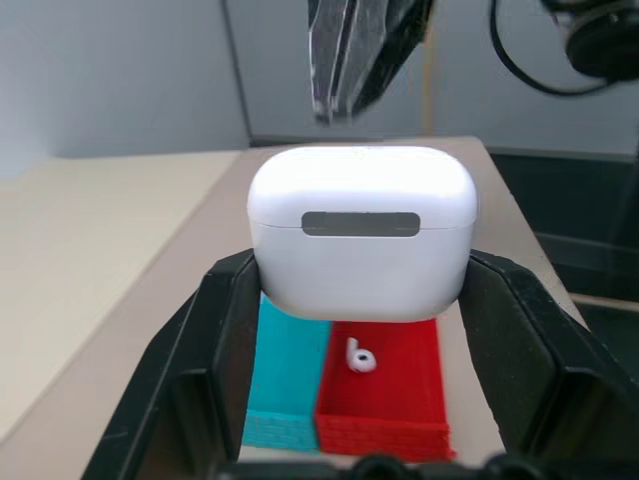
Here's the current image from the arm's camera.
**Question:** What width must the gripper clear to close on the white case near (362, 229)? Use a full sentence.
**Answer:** In reality, the white case near (362, 229) is 4.7 centimeters wide.

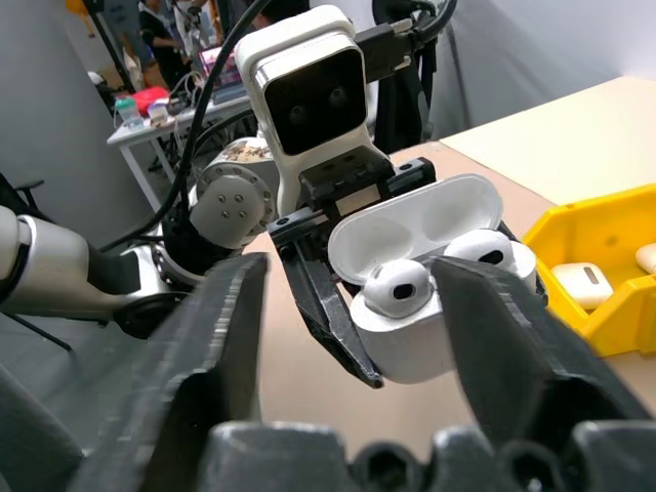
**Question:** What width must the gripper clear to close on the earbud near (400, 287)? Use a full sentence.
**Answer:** In reality, the earbud near (400, 287) is 2.0 centimeters wide.

